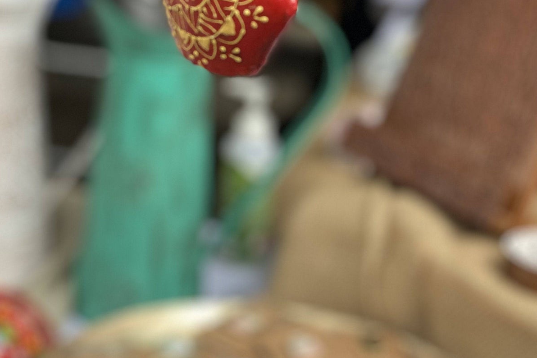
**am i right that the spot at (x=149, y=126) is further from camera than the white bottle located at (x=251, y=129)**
no

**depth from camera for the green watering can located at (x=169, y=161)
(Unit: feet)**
I'd say 4.4 ft.

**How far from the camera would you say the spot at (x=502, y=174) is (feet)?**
Somewhere near 4.3 ft.

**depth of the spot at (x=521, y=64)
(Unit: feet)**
That's 4.3 ft.

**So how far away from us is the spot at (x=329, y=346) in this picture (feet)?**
4.0 ft or so.

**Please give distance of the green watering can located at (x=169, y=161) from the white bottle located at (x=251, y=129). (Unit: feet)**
Around 0.7 ft, point to point.

